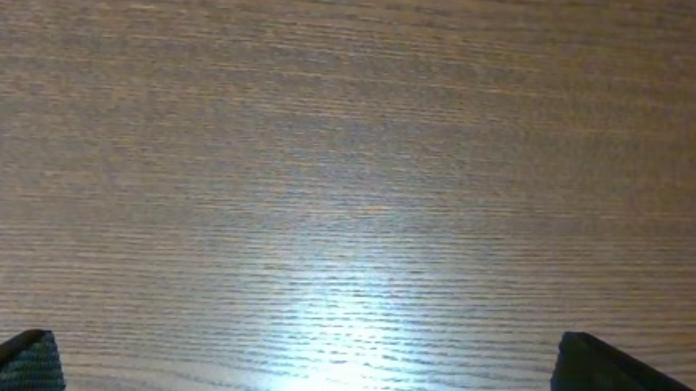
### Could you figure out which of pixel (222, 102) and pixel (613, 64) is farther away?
Pixel (613, 64), by depth.

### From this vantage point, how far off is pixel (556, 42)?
Looks like 21.4 cm.

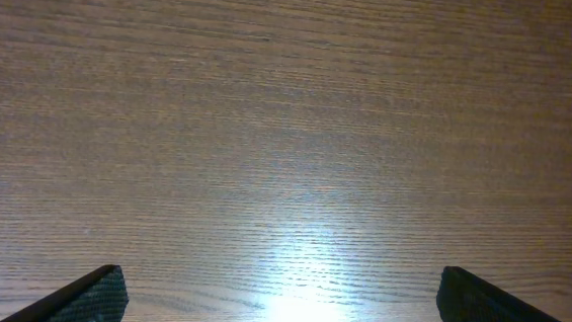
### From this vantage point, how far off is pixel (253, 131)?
Looks like 20.0 cm.

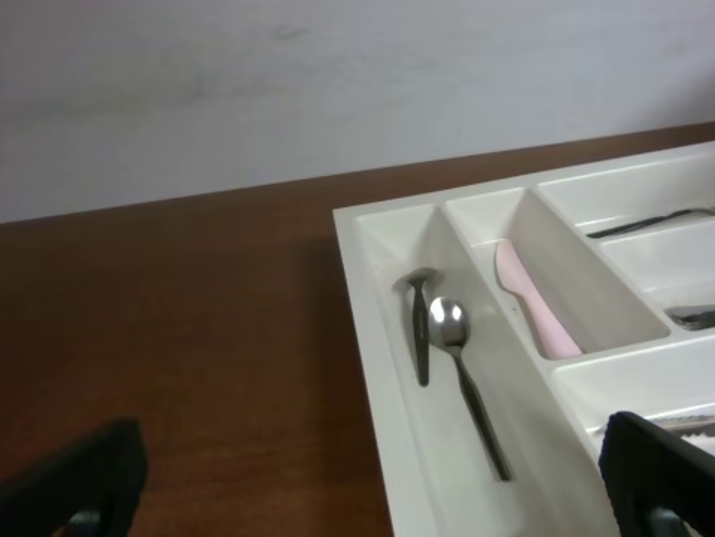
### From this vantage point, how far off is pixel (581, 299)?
Looks like 34.0 cm.

